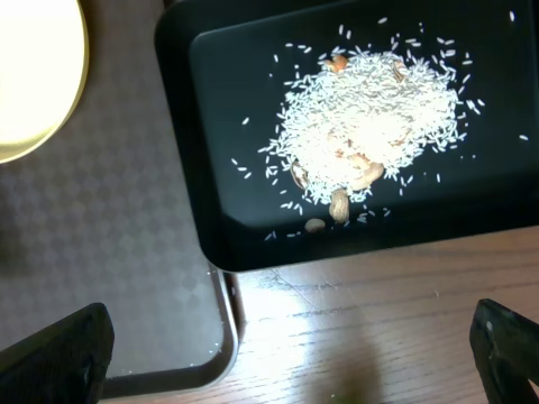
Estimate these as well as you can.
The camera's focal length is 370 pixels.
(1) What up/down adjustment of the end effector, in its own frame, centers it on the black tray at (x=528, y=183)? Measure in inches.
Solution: It's 1.2 inches down.
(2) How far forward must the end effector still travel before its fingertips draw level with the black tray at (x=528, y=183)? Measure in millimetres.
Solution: Looks like 183 millimetres.
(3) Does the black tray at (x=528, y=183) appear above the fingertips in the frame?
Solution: Yes.
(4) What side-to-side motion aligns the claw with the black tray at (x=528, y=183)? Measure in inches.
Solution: It's 7.2 inches to the right.
